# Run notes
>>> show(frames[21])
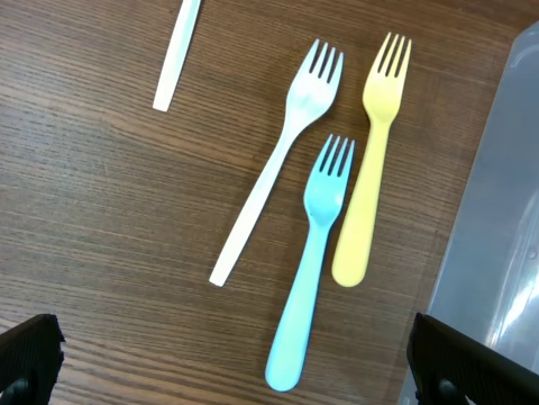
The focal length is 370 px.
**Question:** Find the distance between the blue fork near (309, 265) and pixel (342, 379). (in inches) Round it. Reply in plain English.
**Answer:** Measured point to point, the blue fork near (309, 265) and pixel (342, 379) are 3 inches apart.

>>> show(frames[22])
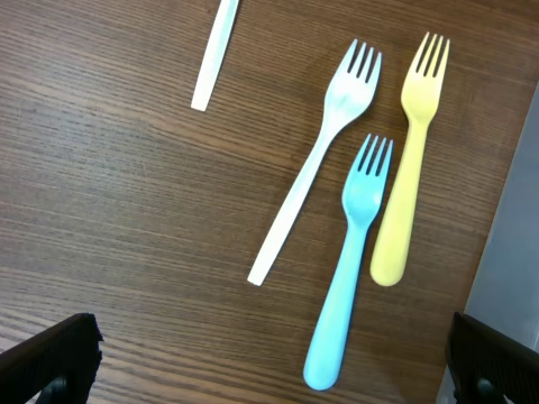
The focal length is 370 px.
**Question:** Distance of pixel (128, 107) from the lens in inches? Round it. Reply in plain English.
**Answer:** The distance from the camera to pixel (128, 107) comes out to 9 inches.

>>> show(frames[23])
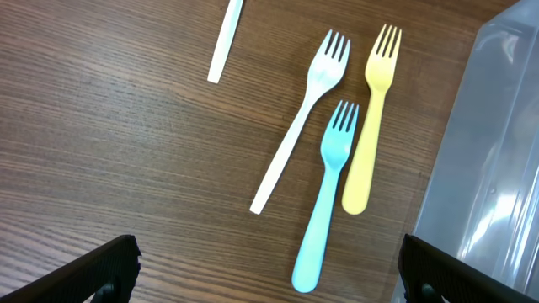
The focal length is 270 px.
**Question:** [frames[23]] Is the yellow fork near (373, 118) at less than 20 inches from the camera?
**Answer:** Yes.

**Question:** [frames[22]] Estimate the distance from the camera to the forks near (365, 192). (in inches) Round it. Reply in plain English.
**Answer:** The distance between the lens and the forks near (365, 192) is 9 inches.

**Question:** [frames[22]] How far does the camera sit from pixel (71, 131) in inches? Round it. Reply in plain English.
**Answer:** From where the picture was taken, pixel (71, 131) is about 8 inches away.

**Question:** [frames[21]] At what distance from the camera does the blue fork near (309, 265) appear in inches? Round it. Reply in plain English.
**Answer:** In camera coordinates, the blue fork near (309, 265) has a depth of 9 inches.

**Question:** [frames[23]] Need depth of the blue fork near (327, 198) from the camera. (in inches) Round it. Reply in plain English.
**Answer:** From the look of it, the blue fork near (327, 198) is 9 inches from the camera.

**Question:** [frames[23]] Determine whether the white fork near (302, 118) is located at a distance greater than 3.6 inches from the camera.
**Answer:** Yes.

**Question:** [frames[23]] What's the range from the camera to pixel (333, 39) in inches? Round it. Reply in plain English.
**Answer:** Measured from the camera, pixel (333, 39) is 9 inches away.

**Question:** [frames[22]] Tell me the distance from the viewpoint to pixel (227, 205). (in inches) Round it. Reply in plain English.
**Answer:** Pixel (227, 205) has a depth from the camera of 9 inches.

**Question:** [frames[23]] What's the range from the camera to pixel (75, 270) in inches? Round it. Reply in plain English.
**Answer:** From the lens, pixel (75, 270) is about 3 inches away.

